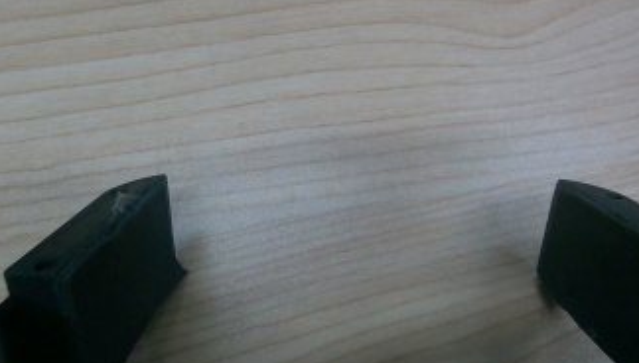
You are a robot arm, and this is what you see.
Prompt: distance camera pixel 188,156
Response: The camera is 11.2 centimeters from pixel 188,156.

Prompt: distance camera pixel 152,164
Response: The camera is 11.1 centimeters from pixel 152,164.

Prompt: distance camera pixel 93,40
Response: The camera is 13.0 centimeters from pixel 93,40.

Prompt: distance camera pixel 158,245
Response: The camera is 8.1 centimeters from pixel 158,245.

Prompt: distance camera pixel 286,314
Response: The camera is 9.5 centimeters from pixel 286,314.

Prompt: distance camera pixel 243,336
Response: The camera is 9.3 centimeters from pixel 243,336.

